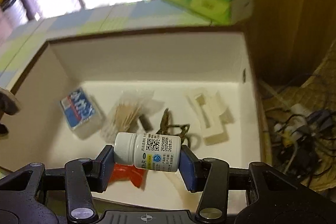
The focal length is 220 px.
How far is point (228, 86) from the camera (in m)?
0.357
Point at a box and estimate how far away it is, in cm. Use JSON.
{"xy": [147, 50], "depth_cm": 34.5}
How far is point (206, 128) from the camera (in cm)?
28.9
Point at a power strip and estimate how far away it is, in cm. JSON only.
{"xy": [300, 126], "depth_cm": 50.9}
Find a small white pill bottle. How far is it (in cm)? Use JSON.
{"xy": [148, 152], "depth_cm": 13.1}
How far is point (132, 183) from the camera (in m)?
0.279
